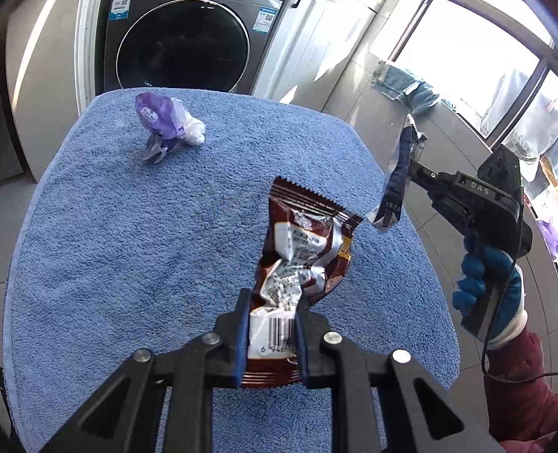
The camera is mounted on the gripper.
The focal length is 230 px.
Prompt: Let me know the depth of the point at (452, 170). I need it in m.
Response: I'd say 0.589m.

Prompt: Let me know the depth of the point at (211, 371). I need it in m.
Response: I'd say 0.063m.

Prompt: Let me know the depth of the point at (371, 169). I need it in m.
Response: I'd say 0.425m.

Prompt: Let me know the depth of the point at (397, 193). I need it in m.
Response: I'd say 0.178m.

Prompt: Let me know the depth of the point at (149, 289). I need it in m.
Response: I'd say 0.164m.

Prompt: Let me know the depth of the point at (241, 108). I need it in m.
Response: I'd say 0.388m.

